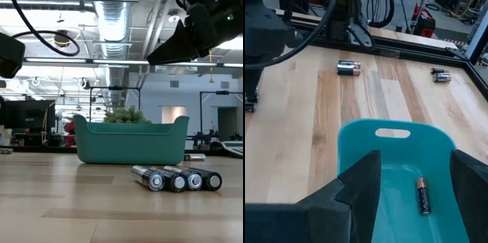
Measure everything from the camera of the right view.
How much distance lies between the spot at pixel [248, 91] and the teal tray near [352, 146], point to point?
Roughly 17.7 cm.
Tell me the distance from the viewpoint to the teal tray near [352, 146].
Around 28.0 cm.
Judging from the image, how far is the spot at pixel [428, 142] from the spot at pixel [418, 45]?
Estimated: 42.0 cm.
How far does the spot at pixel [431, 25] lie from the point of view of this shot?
It's about 232.3 cm away.
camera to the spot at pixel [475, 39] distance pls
230.5 cm.
